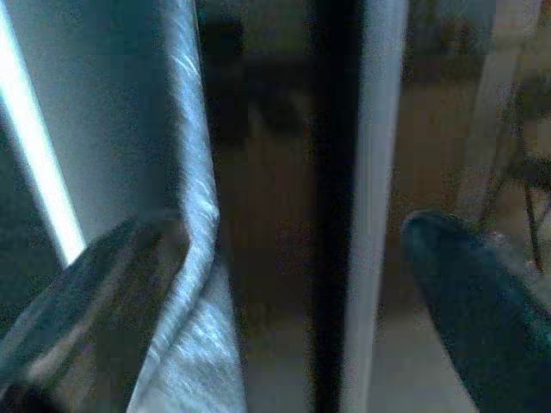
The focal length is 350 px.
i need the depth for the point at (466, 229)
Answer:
The camera's distance to the point at (466, 229) comes out to 7.9 centimetres.
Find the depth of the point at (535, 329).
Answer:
The point at (535, 329) sits 6.1 centimetres from the camera.
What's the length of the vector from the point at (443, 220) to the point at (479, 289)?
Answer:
distance from the point at (443, 220) to the point at (479, 289) is roughly 2.4 centimetres
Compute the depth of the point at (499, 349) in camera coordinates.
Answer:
In camera coordinates, the point at (499, 349) has a depth of 6.7 centimetres.
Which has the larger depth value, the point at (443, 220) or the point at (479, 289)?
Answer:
Comparing the point at (479, 289) and the point at (443, 220), the more distant object is the point at (443, 220).
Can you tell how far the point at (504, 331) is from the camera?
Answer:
The image puts the point at (504, 331) at a depth of 6.3 centimetres.
